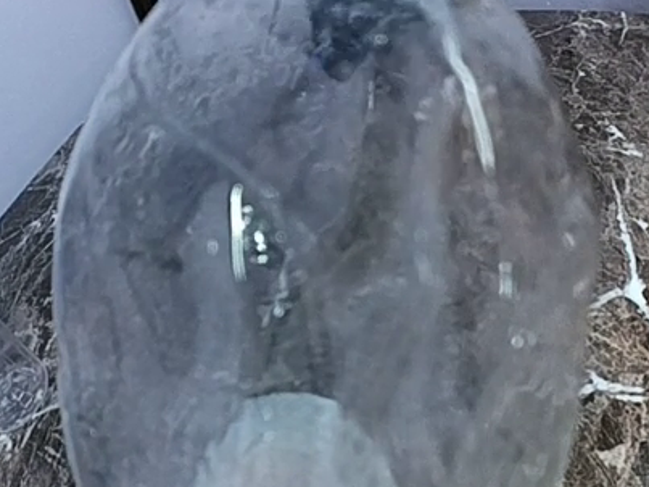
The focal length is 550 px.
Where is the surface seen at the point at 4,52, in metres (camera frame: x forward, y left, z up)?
(0.561, 0.377, 0.238)

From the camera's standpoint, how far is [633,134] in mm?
381

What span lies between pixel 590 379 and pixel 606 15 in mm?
467

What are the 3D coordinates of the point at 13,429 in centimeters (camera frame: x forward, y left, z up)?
(31.8, 21.0, -12.3)

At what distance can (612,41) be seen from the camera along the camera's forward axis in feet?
1.61

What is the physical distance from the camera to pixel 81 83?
0.69m

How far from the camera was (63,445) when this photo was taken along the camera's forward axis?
0.30 metres

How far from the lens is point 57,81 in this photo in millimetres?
643

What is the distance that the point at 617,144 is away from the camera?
1.239ft

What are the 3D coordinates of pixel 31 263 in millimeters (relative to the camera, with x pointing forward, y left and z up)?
(451, 264, -14)

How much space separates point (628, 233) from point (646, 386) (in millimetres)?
110

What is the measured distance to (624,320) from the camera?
0.901 ft

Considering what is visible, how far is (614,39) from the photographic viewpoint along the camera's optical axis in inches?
19.32

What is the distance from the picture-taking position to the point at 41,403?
32.9cm
